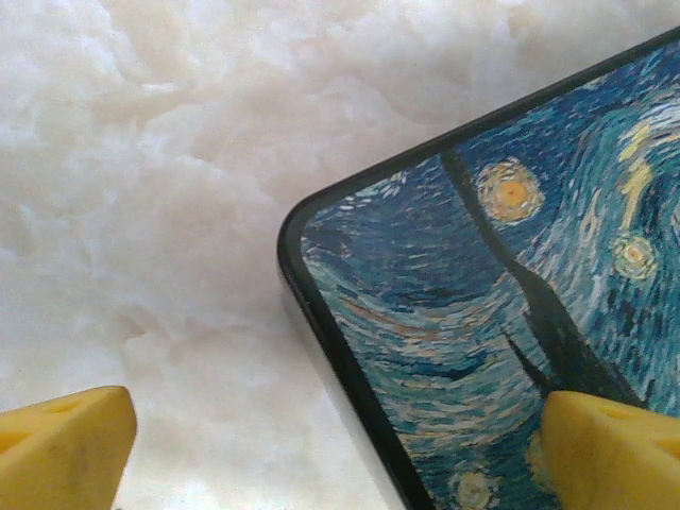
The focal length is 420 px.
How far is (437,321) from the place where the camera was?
9.6 cm

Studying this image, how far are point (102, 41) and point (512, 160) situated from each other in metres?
0.188

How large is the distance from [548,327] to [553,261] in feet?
0.054

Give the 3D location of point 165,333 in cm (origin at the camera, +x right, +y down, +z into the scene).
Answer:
(-6.7, 3.0, 16.7)

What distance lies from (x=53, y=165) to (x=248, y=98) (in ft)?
0.289

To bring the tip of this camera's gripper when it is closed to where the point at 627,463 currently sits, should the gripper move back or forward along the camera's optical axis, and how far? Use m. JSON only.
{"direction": "back", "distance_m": 0.027}

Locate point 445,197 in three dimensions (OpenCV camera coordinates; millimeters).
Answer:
(28, -15, 103)

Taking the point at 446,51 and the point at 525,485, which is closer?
the point at 525,485

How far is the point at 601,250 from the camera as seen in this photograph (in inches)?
4.14

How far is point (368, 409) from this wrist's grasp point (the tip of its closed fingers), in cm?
0.8

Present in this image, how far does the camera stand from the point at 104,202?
0.175m

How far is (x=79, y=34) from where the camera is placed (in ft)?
0.620

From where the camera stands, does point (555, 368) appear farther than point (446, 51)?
No

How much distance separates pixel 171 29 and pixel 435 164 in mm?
161

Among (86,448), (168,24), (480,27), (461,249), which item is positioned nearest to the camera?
(86,448)

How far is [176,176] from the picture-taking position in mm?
181

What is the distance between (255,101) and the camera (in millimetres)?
194

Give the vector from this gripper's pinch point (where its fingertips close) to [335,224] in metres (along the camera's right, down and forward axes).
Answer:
(0.000, -0.042, 0.003)

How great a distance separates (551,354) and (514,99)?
162mm

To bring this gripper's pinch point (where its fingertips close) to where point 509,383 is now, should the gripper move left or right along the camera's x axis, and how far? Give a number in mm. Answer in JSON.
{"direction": "right", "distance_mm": 39}

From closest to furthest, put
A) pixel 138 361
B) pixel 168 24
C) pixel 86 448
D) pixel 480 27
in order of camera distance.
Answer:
pixel 86 448, pixel 138 361, pixel 168 24, pixel 480 27

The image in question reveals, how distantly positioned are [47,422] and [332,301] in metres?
0.058

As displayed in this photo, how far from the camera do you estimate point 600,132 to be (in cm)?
11.3

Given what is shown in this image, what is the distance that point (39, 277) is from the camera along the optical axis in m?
0.165

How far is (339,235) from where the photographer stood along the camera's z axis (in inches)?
3.81

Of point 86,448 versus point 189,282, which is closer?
point 86,448

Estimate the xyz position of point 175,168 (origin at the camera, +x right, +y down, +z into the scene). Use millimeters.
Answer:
(-69, -39, 182)
